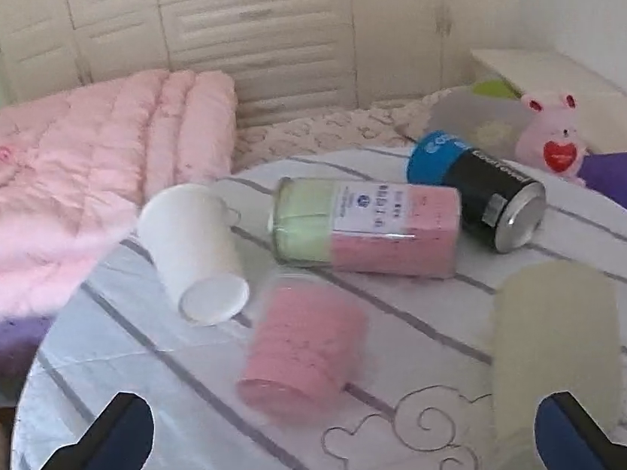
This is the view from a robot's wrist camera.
Prompt: Measuring in pixels up from the bottom edge of the photo, is the white cup at pixel x=197, y=254 at a lesser height than the pink cup at pixel x=302, y=356?
1) no 2) yes
Response: 1)

Prompt: In which direction, leftward or rightward from the camera, would a sideways sweep of the white cup at pixel x=197, y=254 bring it into contact with the dark can at pixel x=483, y=194?
1) rightward 2) leftward
Response: 1)

Prompt: Which direction, right or left, must x grow across the image so that the pink-and-green canister at pixel x=370, y=228 gets a larger x than the white cup at pixel x=197, y=254?
1) left 2) right
Response: 2)

Prompt: If you stood behind the lens, would the dark can at pixel x=483, y=194 be on your right compared to the pink cup at pixel x=302, y=356?
1) yes 2) no
Response: 1)

Prompt: If the image were displayed upside down on a monitor, which of the pink cup at pixel x=302, y=356 or the pink-and-green canister at pixel x=370, y=228 would a viewer see further up the screen?
1) the pink cup 2) the pink-and-green canister
Response: 1)

